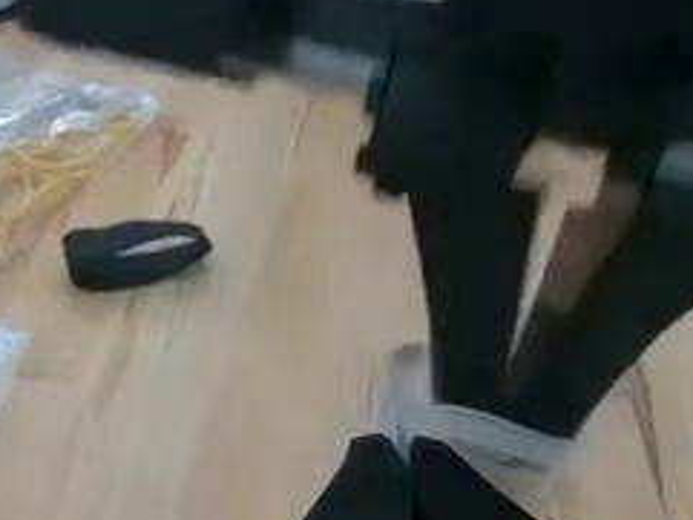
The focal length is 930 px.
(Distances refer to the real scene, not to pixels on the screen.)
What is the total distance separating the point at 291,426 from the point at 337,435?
16 mm

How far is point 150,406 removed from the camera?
1.056ft

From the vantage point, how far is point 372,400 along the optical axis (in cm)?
33.6

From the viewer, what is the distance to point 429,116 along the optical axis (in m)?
0.147

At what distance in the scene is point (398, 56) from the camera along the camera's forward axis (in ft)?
0.483

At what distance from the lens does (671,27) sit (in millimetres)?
128

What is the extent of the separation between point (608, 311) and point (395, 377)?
0.196 m

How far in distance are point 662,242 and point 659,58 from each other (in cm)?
3.0

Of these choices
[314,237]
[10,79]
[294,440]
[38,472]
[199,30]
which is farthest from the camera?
[10,79]

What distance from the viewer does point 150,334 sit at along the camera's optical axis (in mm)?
350

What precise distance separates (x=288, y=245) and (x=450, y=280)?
253 mm

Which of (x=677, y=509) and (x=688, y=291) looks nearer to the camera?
(x=688, y=291)

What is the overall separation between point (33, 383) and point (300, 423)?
0.096 meters

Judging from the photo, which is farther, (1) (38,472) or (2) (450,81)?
(1) (38,472)

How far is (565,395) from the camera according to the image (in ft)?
0.523

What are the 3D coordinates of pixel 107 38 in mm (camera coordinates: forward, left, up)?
(148, 38, 35)

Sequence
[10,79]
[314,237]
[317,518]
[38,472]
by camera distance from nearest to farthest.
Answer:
[317,518], [38,472], [314,237], [10,79]

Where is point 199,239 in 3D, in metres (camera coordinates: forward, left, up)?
(0.378, 0.059, 0.008)

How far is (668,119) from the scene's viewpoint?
0.144 meters

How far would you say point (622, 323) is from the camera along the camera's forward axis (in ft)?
0.510

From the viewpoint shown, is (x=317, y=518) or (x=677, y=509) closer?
(x=317, y=518)

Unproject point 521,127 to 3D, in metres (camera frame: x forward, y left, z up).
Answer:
(0.147, -0.027, 0.020)
